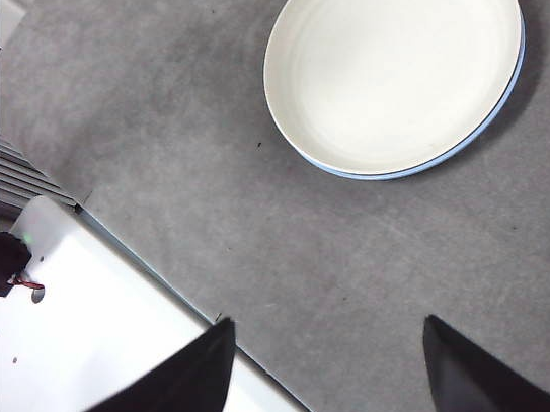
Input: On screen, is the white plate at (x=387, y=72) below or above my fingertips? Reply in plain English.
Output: In the image, the white plate at (x=387, y=72) is above the fingertips.
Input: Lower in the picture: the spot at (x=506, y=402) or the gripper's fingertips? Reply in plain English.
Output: The spot at (x=506, y=402) is lower in the picture.
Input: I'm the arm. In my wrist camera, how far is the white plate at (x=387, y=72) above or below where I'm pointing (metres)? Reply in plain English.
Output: Around 0.051 m up, I think.
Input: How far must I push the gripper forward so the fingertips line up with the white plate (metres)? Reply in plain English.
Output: 0.295 m or so.
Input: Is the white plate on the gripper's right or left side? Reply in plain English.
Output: Easy: right.
